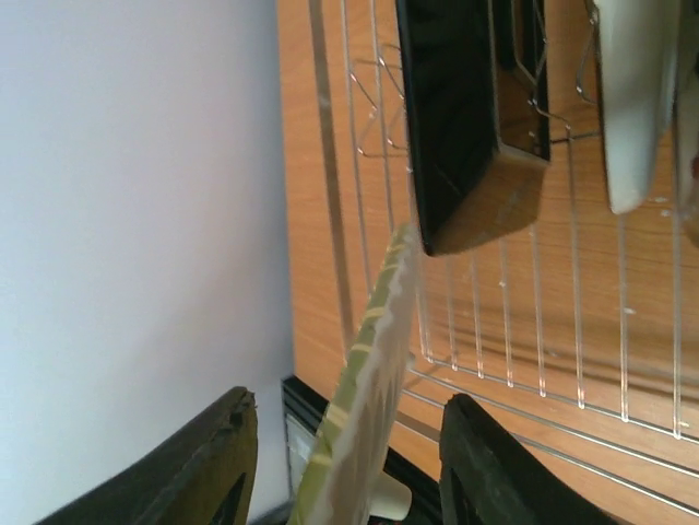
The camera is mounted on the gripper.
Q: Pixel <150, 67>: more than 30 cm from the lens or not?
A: yes
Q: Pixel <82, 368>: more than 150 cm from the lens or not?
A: no
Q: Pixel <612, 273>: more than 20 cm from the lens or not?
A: yes
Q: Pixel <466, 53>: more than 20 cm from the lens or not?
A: no
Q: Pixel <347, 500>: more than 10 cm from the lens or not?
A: no
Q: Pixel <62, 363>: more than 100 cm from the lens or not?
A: no
